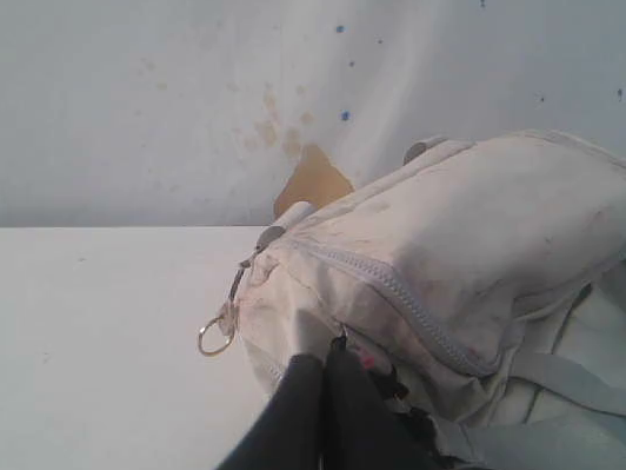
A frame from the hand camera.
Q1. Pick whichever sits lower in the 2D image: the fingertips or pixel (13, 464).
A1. pixel (13, 464)

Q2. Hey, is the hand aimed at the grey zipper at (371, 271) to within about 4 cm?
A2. no

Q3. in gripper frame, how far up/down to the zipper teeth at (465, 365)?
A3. down by 11.8 cm

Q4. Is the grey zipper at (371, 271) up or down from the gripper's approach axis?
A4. down

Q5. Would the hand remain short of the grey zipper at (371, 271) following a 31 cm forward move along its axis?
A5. no

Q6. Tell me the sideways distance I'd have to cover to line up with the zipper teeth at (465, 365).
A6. right by 8.5 cm

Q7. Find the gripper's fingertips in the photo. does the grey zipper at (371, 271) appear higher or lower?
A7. higher

